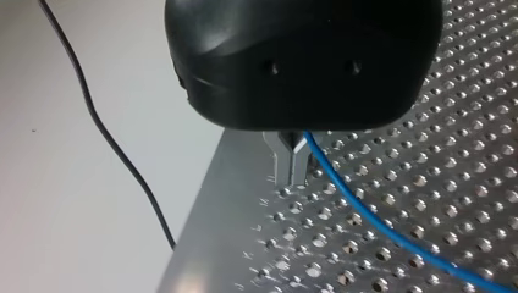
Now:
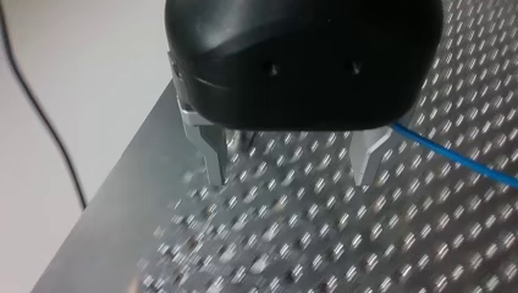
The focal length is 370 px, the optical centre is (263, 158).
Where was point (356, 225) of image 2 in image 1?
[415, 218]
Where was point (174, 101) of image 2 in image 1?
hidden
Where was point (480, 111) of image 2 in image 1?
out of view
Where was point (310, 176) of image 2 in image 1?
[366, 178]
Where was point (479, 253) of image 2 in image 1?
out of view
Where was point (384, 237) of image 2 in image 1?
[443, 226]
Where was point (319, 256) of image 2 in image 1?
[387, 251]
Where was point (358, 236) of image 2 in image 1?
[420, 226]
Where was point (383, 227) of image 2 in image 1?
[441, 217]
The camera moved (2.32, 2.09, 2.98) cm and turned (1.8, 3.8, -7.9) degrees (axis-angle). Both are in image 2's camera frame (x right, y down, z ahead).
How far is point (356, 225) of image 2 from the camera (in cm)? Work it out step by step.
Same point in image 1: (415, 218)
Lens distortion: small
Corrected for the turn = (415, 218) rotated by (-1.8, -3.8, 7.9) degrees = (378, 247)
Shift in x = 378 - 356 = 22 px
Pixels from centre = 378 - 263 = 115 px
Depth = (focal length * move right - pixels from centre * move ahead) / shift = (370 * 2.32 - 115 * 2.98) / 22 = (858.4 - 342.7) / 22 = 515.7 / 22 = 23.4 cm
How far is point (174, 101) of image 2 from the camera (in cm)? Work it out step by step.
Same point in image 1: hidden, so can't triangulate
Depth by eye ~ 28.2 cm
